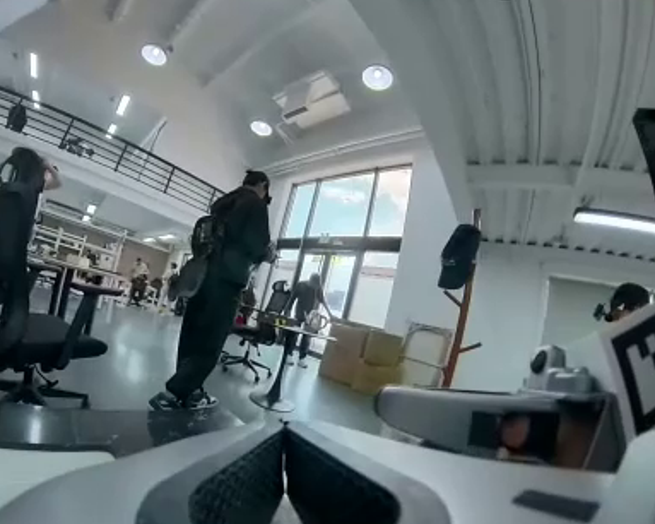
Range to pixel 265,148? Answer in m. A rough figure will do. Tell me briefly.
Pixel 265,148 appears at a camera distance of 6.8m.
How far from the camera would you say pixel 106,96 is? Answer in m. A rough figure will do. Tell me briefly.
From the lens, pixel 106,96 is about 4.2m away.
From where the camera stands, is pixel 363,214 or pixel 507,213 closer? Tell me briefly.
Of pixel 363,214 and pixel 507,213, the camera is closer to pixel 507,213.
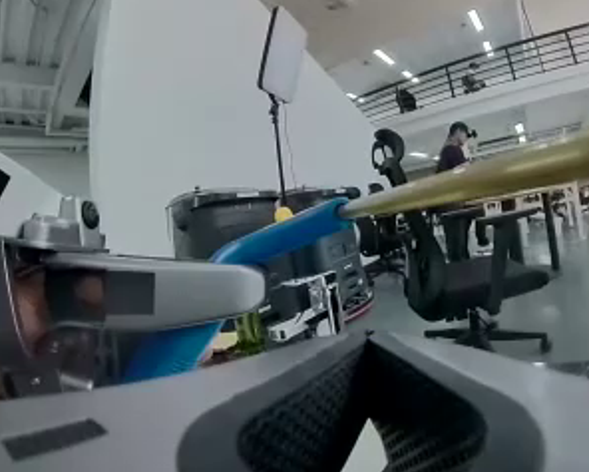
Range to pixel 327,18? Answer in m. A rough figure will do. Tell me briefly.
Pixel 327,18 appears at a camera distance of 5.8m.
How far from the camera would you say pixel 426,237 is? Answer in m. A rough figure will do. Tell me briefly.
From the lens, pixel 426,237 is about 1.1m away.
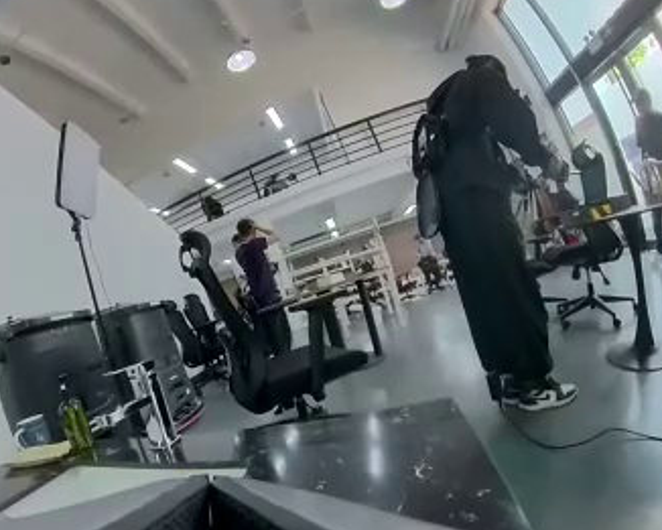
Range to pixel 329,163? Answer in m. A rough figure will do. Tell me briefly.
Pixel 329,163 appears at a camera distance of 6.6m.
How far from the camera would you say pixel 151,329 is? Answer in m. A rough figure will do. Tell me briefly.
From the lens, pixel 151,329 is about 1.9m away.
